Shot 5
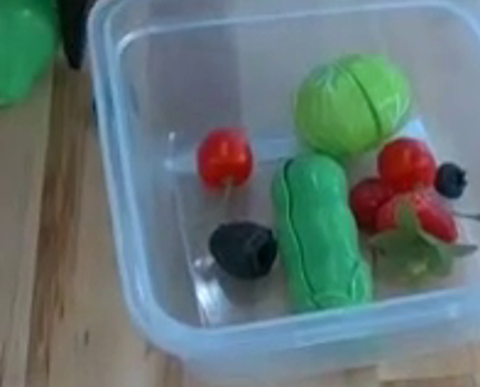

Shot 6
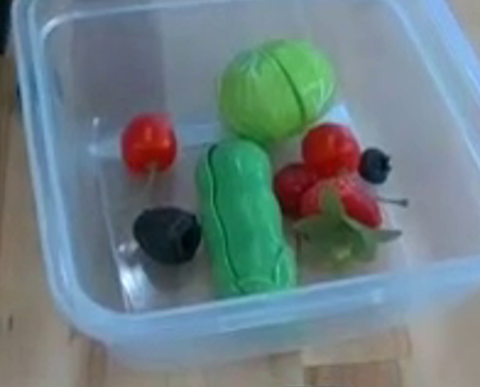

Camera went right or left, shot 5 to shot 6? right
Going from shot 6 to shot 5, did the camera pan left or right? left
